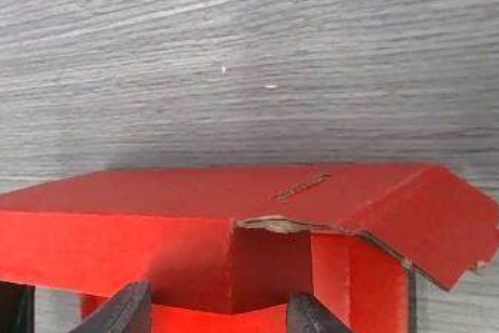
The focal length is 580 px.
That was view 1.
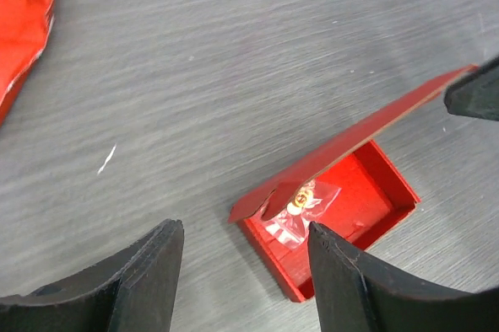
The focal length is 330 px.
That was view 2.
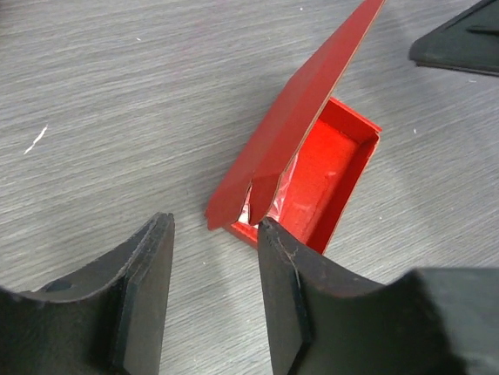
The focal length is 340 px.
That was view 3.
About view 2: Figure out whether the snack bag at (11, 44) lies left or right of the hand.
Left
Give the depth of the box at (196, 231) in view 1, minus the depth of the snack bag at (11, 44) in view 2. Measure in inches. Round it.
-4 inches
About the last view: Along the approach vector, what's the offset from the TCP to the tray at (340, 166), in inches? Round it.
4 inches
